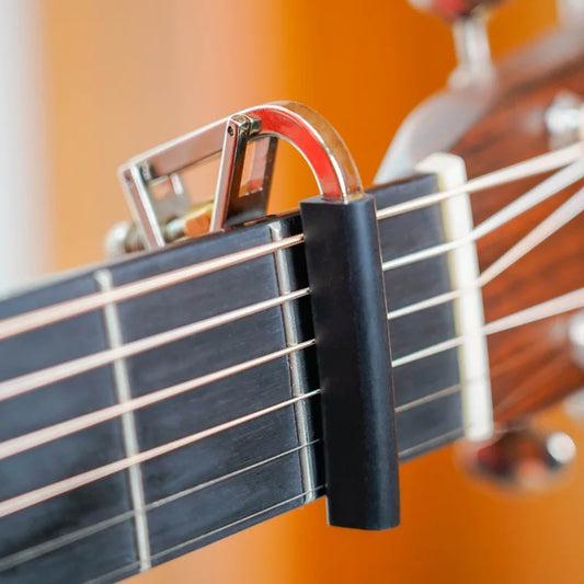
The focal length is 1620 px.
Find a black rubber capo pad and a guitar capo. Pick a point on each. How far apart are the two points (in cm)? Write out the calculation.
Black rubber capo pad: at (353, 359), depth ≈ 23.7 cm
Guitar capo: at (329, 279), depth ≈ 23.5 cm
Gap across the image ≈ 1.2 cm
Depth gap = 23.7 − 23.5 = 0.2 cm
Straight-line distance = √(gap across the image² + depth gap²) = √(1.2² + 0.2²) = 1.2 cm
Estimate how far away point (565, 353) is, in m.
0.30
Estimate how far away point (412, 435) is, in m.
0.27
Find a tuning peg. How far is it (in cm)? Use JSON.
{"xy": [519, 458], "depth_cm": 31.8}
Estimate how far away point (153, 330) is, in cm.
22.7
